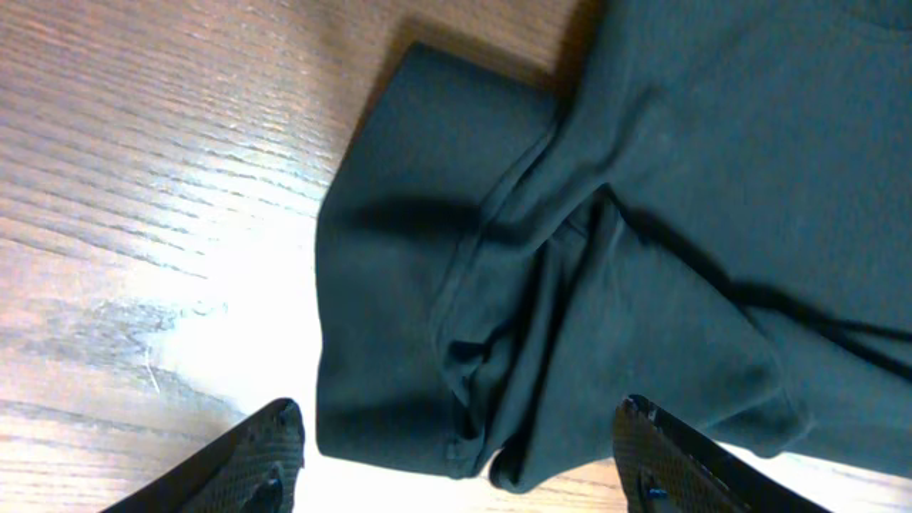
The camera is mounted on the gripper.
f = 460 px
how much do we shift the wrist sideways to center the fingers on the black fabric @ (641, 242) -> Something like 0.090 m to the right.
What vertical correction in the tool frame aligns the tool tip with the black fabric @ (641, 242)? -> You'd move 0.021 m down.
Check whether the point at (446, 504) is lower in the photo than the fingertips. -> Yes.
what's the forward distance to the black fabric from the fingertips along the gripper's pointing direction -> 0.136 m or so.
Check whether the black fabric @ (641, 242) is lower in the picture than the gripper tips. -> No.
